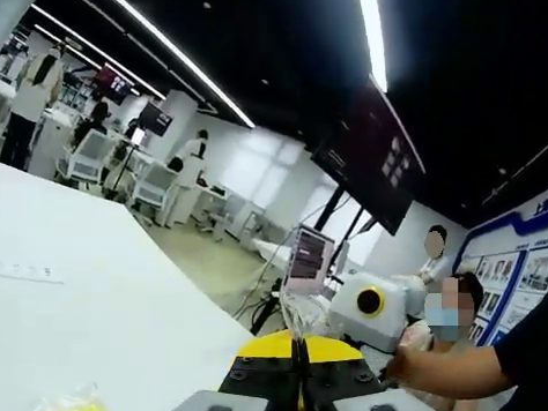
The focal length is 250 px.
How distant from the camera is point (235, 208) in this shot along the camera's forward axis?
515.8 centimetres

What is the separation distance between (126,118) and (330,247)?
22.648 feet

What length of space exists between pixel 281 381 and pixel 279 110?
481.9cm

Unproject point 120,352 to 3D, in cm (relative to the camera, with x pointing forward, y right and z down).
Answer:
(30.7, -27.7, 24.8)

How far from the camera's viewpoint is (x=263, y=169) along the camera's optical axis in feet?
17.801

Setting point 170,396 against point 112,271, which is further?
point 112,271

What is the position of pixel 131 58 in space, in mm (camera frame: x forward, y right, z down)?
(4591, -3720, -3740)

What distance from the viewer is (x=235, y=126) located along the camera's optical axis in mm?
5936

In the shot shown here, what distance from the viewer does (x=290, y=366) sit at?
7.2cm

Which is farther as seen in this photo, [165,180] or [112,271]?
[165,180]

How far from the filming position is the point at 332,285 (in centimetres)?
159.3

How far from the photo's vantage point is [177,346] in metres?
0.418

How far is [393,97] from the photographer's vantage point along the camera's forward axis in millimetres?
2331

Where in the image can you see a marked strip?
(5, 268)

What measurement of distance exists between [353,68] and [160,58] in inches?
166.15

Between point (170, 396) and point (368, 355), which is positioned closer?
point (368, 355)

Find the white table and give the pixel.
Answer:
[64,311]

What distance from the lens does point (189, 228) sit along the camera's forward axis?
4.184 meters

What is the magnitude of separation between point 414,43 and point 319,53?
47.43 inches
